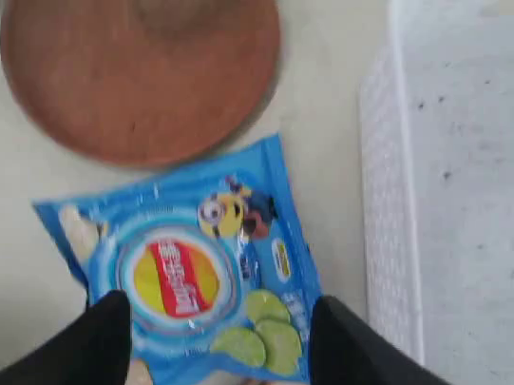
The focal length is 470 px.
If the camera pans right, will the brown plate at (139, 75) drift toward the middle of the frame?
No
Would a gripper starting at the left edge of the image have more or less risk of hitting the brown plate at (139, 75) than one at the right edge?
More
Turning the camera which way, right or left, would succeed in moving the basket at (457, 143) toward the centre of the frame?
Right
